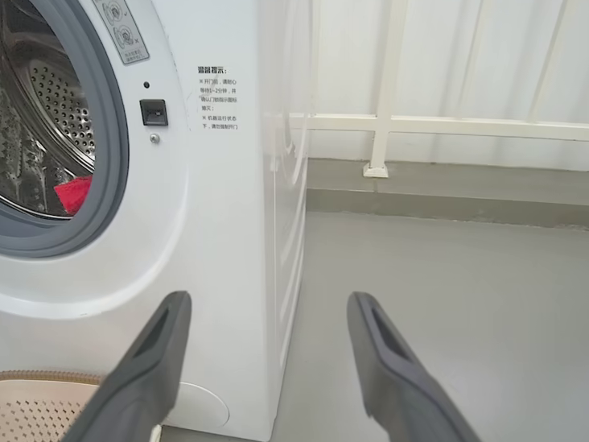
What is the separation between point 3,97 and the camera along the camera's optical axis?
2.025 ft

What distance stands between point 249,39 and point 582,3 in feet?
3.557

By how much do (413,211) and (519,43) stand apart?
48.6 cm

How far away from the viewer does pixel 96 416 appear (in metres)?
0.059

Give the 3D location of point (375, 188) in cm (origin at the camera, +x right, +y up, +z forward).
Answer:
(21.8, 8.8, 111.3)

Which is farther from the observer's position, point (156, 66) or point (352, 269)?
point (352, 269)

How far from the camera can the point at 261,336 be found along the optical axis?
40.8 centimetres

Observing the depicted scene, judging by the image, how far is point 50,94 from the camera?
66.6cm

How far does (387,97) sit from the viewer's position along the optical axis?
1063mm

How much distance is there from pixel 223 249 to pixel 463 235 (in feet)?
2.696

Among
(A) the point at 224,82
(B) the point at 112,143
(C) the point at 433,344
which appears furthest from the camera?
(C) the point at 433,344

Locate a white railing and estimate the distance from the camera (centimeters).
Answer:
(506, 127), 106.7 centimeters

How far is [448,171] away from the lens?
1221mm

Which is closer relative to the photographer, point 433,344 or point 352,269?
point 433,344

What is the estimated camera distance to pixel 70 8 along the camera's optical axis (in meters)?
0.286

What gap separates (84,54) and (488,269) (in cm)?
87.5

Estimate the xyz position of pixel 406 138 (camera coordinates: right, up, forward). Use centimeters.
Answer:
(33.1, 24.5, 122.3)

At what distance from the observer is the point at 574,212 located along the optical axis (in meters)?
1.049
